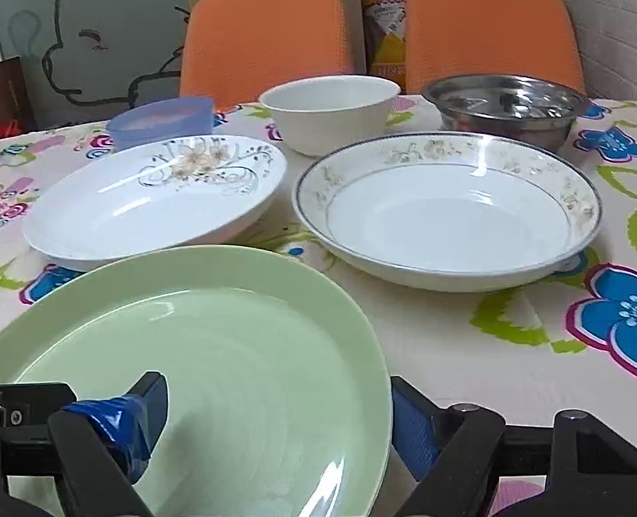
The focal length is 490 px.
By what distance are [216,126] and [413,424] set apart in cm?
45.5

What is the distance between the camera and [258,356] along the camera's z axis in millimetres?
170

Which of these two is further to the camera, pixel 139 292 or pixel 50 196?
pixel 50 196

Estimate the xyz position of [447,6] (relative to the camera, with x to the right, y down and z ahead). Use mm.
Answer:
(266, -502, 884)

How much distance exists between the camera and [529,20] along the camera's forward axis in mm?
870

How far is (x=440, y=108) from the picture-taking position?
14.58 inches

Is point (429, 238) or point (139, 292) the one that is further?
point (429, 238)

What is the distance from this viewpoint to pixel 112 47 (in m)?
1.49

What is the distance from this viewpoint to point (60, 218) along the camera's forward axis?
0.32 metres

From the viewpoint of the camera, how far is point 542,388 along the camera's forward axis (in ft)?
0.60

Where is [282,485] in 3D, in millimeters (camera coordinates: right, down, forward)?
(-9, 64, 129)

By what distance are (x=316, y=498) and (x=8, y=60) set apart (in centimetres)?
185.8

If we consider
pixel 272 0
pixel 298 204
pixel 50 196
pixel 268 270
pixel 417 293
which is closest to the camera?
pixel 268 270

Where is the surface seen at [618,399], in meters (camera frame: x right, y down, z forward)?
(0.124, 0.057, 0.172)

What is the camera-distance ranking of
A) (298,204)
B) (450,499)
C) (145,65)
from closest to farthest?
(450,499)
(298,204)
(145,65)

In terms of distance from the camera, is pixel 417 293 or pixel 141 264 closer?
pixel 141 264

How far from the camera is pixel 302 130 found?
380mm

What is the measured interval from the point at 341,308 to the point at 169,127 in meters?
0.29

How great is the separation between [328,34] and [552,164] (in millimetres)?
709

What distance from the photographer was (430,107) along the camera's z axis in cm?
49.9

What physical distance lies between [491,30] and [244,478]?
38.83 inches

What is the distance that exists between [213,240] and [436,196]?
0.518ft

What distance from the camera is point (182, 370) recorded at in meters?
0.17
